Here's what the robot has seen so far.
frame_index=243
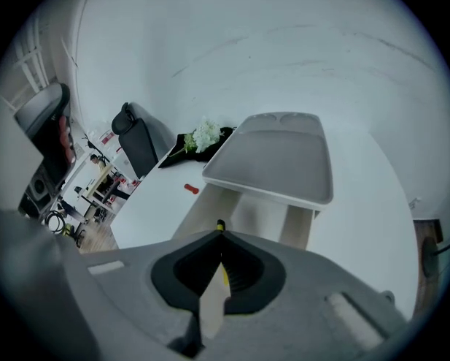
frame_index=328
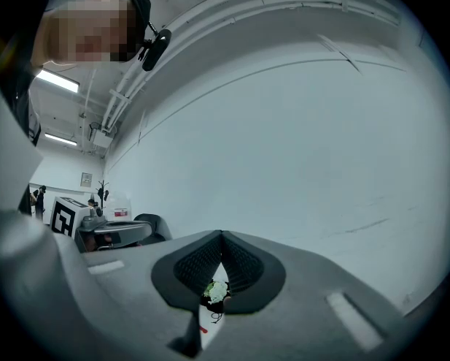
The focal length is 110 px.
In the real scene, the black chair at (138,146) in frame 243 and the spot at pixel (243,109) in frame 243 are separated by 29.1 in, point to point.
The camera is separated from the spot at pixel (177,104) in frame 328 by 38.6 in.
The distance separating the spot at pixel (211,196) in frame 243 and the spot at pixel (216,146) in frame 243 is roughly 7.4 in.
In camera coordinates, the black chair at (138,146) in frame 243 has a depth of 25.0 in.
